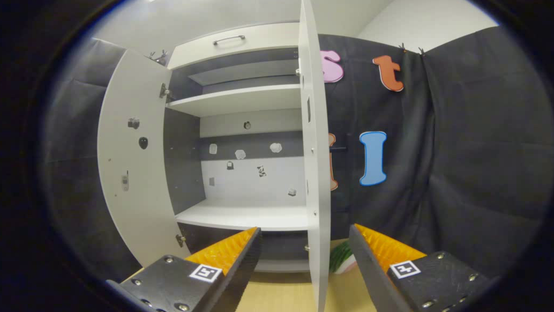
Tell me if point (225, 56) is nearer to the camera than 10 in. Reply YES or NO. NO
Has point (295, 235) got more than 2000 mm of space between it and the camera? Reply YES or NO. NO
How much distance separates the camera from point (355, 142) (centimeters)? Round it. 79 cm
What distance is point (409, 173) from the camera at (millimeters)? 756 mm
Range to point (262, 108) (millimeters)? 687 mm
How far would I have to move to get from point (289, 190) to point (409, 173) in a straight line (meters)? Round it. 0.69 m
